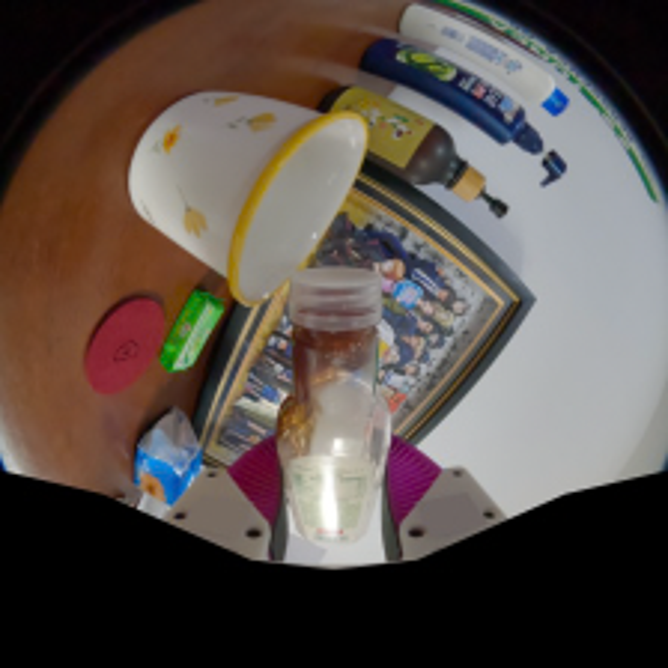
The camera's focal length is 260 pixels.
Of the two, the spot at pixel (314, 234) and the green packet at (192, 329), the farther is the green packet at (192, 329).
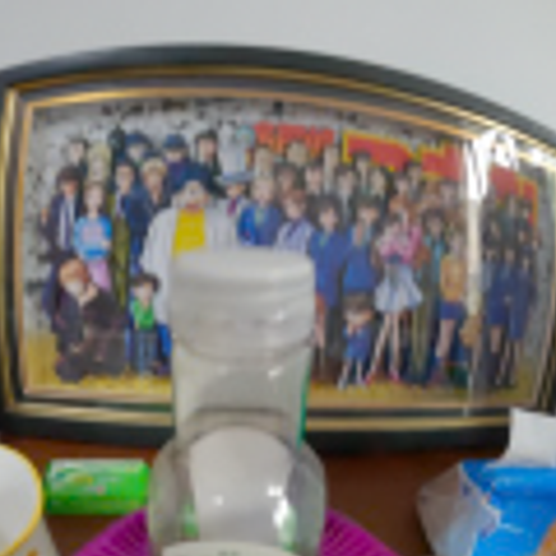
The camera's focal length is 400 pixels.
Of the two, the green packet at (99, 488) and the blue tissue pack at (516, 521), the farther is the green packet.
